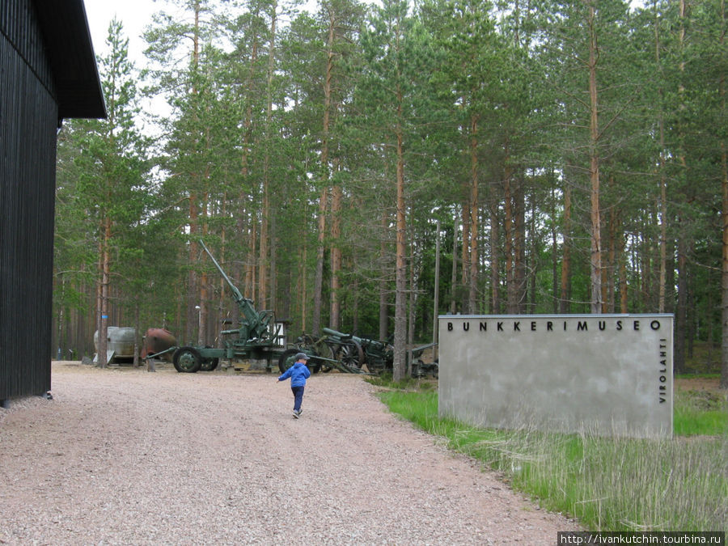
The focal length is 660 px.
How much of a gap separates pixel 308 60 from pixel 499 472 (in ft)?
74.6

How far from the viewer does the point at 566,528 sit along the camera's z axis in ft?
18.8

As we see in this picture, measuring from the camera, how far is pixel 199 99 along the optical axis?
25703 mm

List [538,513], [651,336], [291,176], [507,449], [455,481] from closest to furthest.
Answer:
1. [538,513]
2. [455,481]
3. [507,449]
4. [651,336]
5. [291,176]

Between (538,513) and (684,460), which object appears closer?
(538,513)

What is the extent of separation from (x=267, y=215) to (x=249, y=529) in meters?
24.3

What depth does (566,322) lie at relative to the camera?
1111cm

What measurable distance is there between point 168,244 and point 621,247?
23.1 metres

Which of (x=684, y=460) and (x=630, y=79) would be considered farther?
(x=630, y=79)

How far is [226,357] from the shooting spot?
21.8 meters

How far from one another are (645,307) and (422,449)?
1000 inches

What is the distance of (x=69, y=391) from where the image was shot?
14.6 metres

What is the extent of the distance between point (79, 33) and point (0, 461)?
8308 millimetres

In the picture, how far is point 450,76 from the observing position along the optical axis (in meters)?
21.1

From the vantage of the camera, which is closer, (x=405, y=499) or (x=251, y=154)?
(x=405, y=499)

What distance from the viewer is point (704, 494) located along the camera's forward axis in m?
6.30

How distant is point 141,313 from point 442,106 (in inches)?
1377

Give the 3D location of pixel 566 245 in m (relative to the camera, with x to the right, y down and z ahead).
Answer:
(7.71, -1.05, 25.27)

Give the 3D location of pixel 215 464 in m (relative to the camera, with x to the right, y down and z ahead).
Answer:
(-1.71, 2.21, 7.66)

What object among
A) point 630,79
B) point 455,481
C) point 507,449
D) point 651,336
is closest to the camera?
point 455,481

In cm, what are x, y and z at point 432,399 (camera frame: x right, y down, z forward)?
(153, 283, 1487)

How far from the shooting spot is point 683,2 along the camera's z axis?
2383 centimetres

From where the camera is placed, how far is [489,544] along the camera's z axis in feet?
16.9
